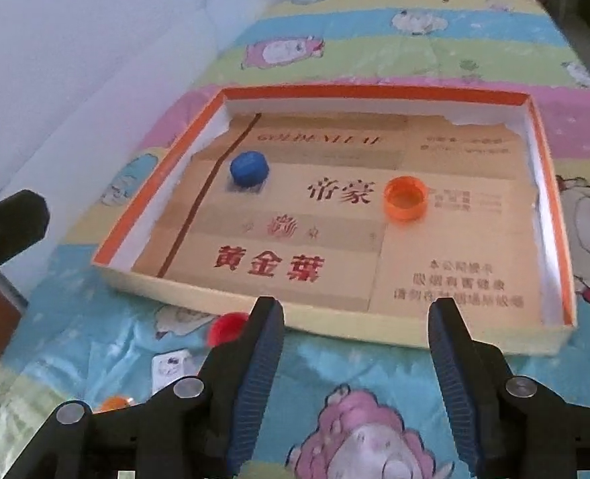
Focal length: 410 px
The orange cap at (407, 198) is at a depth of 28 cm.
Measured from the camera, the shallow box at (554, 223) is 22 cm away.
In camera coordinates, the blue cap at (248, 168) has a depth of 32 cm.
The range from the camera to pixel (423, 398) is 19 cm.
